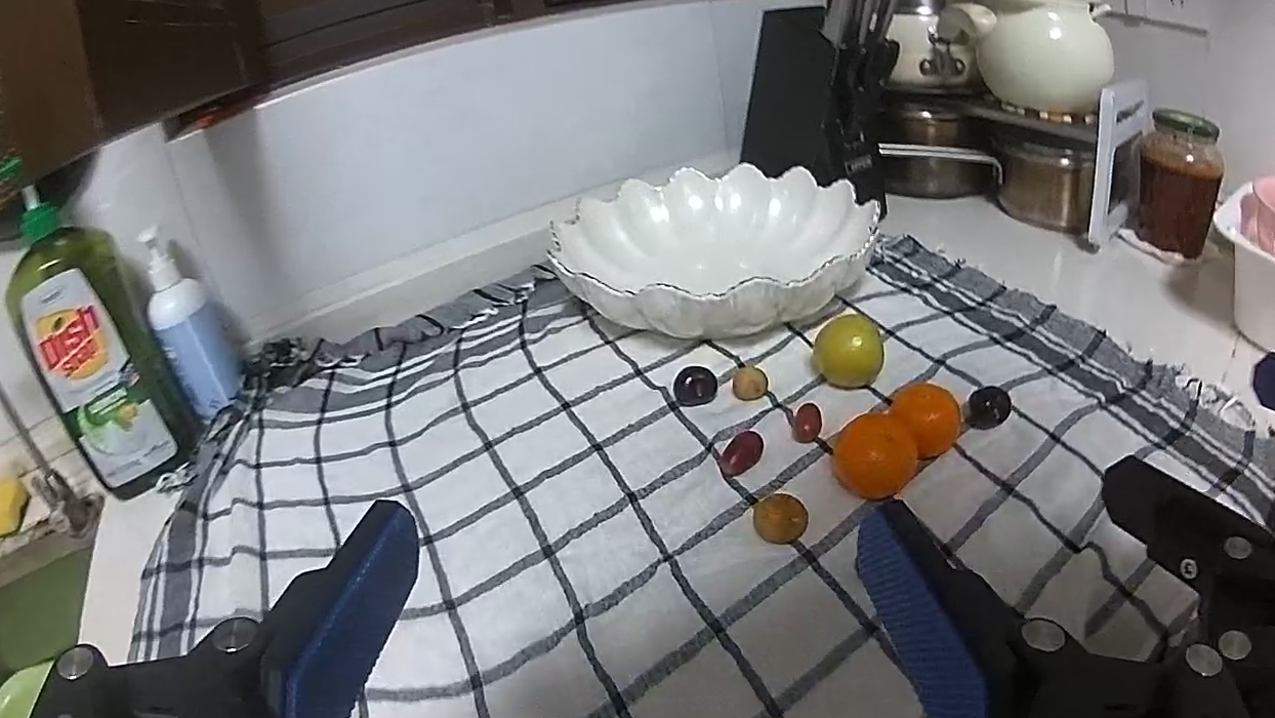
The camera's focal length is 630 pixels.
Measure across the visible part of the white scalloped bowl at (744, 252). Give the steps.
Actual size ≈ 27.0 cm
Edge pixels: (552, 264), (873, 240)
Size in pixels = sqrt((873 - 552)^2 + (264 - 240)^2) = 322 px
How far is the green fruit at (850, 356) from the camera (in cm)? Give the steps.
Actual size ≈ 4.8 cm
Edge pixels: (833, 320), (865, 385)
Size in pixels = sqrt((865 - 833)^2 + (385 - 320)^2) = 72 px
Depth = focal length * actual size / size in pixels = 630 * 4.8 / 72 = 42.0 cm
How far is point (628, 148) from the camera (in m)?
0.675
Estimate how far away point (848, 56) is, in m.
0.521
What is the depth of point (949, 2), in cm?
56.4
